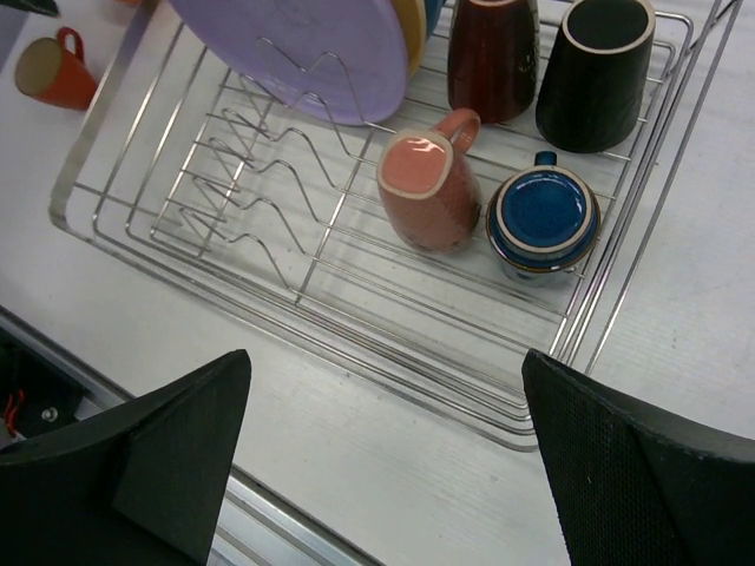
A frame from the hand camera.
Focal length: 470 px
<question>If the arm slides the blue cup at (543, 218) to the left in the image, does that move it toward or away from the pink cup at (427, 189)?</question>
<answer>toward</answer>
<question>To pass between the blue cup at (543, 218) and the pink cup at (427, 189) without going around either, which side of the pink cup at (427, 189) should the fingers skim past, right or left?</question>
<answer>right</answer>
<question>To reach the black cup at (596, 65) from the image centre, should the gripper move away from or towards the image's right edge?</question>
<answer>towards</answer>
